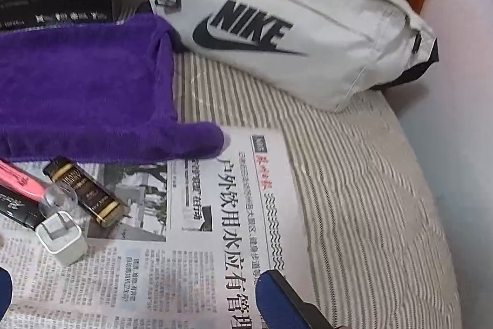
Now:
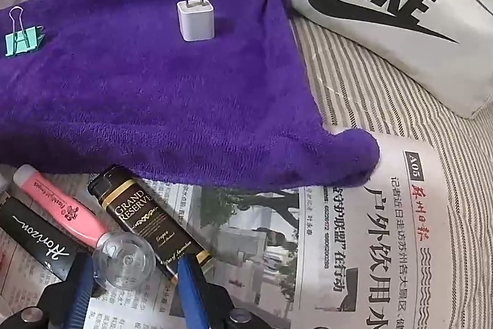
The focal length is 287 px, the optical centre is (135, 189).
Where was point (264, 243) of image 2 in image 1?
[144, 193]
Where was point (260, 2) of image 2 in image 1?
[155, 43]
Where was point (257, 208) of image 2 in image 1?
[139, 173]
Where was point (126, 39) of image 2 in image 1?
[59, 72]
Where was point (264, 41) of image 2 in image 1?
[155, 72]
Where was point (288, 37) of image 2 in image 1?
[167, 68]
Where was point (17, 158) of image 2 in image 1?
out of view
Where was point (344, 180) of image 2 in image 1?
[194, 152]
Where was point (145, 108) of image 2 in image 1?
[70, 119]
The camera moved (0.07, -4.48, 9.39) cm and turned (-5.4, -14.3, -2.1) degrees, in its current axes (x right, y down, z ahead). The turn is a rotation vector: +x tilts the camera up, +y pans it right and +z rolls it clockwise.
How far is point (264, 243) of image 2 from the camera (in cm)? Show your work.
Match in image 1: (144, 193)
Lens distortion: too large to triangulate
Depth by eye ≈ 13.2 cm
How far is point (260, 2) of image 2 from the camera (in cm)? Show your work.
Match in image 1: (155, 43)
Lens distortion: too large to triangulate
Depth by eye ≈ 19.1 cm
